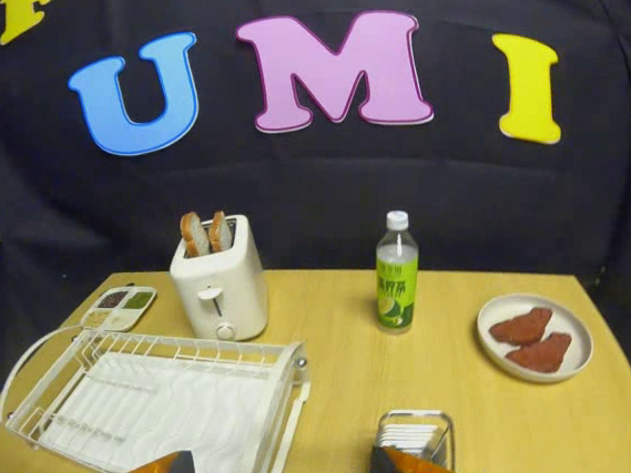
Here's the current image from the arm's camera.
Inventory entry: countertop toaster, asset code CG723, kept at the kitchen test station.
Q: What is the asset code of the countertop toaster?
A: CG723
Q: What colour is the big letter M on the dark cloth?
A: Pink
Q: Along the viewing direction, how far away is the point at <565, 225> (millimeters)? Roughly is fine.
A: 732 mm
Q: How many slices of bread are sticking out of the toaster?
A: There are two slices of bread.
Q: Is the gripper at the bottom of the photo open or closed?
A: Open
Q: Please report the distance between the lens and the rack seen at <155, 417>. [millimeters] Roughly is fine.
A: 396 mm
